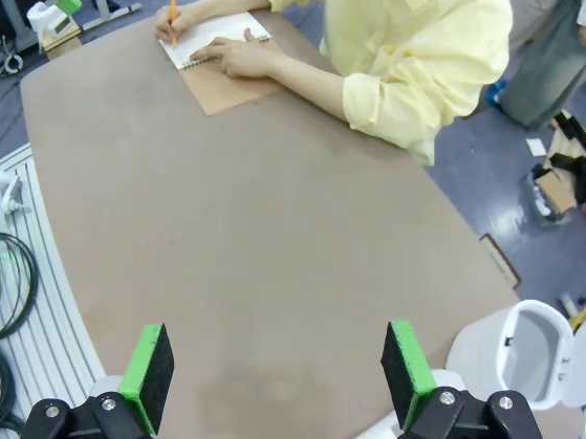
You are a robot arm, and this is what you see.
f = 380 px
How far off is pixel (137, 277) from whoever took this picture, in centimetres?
Somewhere near 50.7 centimetres.
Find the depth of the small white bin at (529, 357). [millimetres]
Its depth is about 465 millimetres.
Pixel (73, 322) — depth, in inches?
Roughly 23.3 inches.
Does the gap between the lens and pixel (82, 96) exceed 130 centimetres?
Nope
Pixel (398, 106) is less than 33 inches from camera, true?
Yep
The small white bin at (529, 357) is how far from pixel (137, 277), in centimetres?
Roughly 58.8 centimetres.
